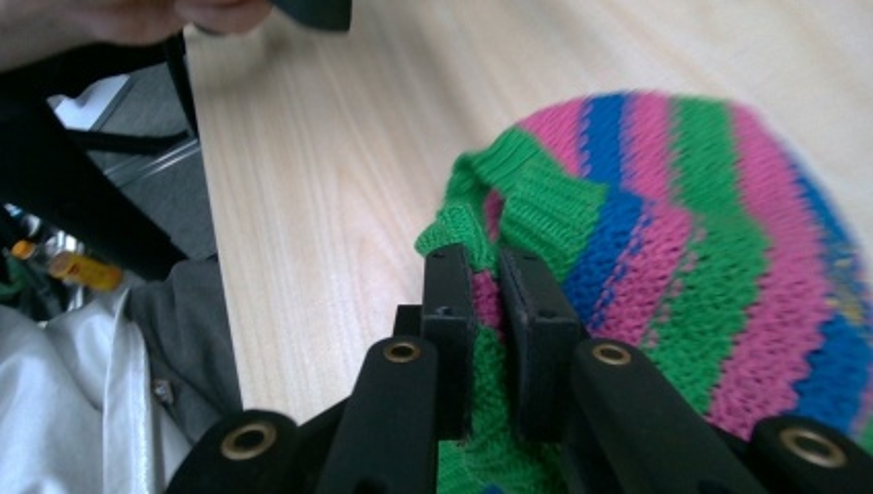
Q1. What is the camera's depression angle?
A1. Approximately 62°.

